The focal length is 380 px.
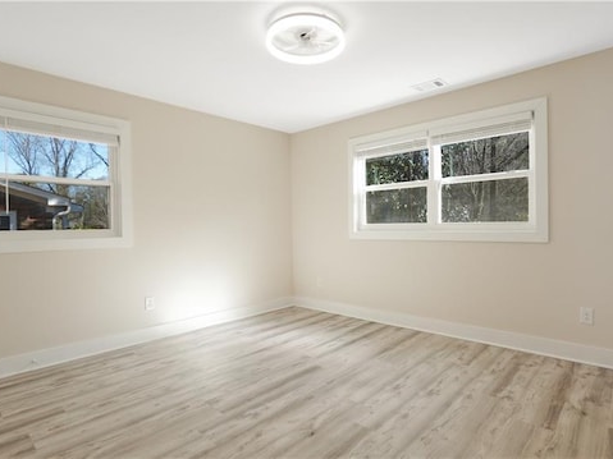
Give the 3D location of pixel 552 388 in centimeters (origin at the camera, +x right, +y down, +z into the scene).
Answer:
(166, 107, 243)

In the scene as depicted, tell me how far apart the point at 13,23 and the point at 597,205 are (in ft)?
14.0

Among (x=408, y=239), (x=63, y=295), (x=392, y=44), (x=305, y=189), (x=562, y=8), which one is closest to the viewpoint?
(x=562, y=8)

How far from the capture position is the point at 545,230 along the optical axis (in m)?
3.00

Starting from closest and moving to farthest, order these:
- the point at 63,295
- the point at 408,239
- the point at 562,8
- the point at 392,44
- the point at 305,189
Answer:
1. the point at 562,8
2. the point at 392,44
3. the point at 63,295
4. the point at 408,239
5. the point at 305,189

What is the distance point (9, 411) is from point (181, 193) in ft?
7.41

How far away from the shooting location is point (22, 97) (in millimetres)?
3130

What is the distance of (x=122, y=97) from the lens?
364 cm

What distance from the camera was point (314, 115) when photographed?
4.40 metres

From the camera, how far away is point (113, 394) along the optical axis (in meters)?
2.62

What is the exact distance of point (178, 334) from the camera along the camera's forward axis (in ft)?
13.0

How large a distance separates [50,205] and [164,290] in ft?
4.11

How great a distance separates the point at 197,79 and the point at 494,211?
2.94 metres

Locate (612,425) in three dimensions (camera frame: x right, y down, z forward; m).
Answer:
(1.70, 1.09, 1.98)

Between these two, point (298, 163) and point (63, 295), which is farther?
point (298, 163)

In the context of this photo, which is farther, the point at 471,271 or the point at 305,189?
the point at 305,189

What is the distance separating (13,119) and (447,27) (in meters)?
3.33

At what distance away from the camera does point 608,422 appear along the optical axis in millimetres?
2010

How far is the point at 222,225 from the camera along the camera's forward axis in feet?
14.5

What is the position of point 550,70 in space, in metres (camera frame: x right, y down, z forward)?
(2.02, -1.31, 2.97)

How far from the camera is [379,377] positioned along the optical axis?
2741 millimetres

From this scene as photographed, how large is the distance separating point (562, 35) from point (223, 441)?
133 inches

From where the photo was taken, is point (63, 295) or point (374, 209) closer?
point (63, 295)
